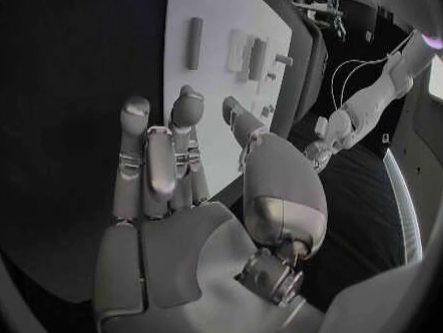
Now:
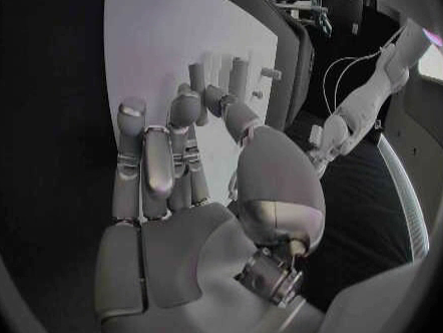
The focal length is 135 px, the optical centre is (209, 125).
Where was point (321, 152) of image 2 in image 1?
[325, 144]
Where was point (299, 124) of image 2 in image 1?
[306, 124]
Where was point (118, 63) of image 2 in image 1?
[175, 22]
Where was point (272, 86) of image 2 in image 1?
[284, 72]
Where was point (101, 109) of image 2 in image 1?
[156, 53]
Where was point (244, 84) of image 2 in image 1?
[262, 61]
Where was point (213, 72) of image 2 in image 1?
[239, 47]
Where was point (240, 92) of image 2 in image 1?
[258, 67]
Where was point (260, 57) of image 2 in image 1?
[275, 45]
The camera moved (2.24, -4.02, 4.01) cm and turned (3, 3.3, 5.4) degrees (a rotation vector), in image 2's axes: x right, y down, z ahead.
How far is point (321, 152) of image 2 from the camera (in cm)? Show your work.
Match in image 1: (325, 144)
Lens distortion: too large to triangulate
Depth by eye ≈ 33.2 cm
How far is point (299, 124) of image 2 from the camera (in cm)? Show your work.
Match in image 1: (306, 124)
Lens distortion: too large to triangulate
Depth by eye ≈ 240.2 cm
